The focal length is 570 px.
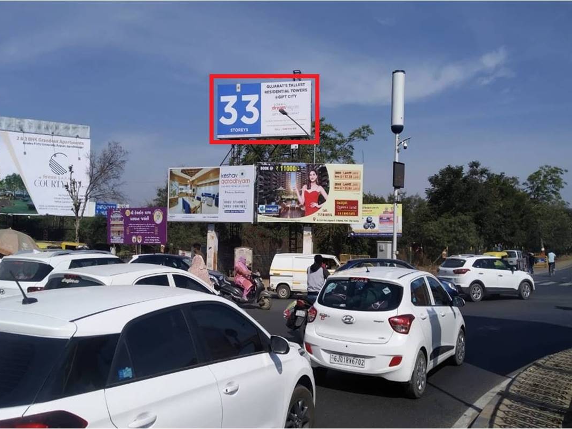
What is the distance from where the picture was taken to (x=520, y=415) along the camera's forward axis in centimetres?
669

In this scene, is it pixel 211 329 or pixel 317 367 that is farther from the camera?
pixel 317 367

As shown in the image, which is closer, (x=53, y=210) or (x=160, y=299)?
(x=160, y=299)

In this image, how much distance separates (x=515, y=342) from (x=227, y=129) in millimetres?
24446

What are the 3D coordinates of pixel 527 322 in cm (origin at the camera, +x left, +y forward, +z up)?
(-654, 1555, -292)

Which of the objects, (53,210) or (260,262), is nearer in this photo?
(260,262)

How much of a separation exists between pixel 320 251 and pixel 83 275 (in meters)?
31.9

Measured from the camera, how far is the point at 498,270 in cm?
2122

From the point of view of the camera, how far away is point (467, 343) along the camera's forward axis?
12.1 metres

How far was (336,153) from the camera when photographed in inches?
2053

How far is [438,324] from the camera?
8.59m

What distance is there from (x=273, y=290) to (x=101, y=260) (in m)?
11.4

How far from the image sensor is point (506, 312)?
17756 mm

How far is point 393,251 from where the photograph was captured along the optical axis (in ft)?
62.5

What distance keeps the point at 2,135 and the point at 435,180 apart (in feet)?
132

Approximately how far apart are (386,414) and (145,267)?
4.79 m

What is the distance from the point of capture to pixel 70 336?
128 inches

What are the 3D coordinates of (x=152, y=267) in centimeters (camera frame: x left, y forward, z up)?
(230, 973, -91)

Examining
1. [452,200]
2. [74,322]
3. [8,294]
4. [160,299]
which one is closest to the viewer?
[74,322]

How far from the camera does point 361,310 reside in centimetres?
781

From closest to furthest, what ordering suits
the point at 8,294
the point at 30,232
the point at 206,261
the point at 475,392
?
the point at 475,392, the point at 8,294, the point at 206,261, the point at 30,232

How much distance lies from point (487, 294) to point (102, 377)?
2170cm

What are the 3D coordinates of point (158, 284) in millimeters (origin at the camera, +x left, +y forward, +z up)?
(2145, 9516, -1175)
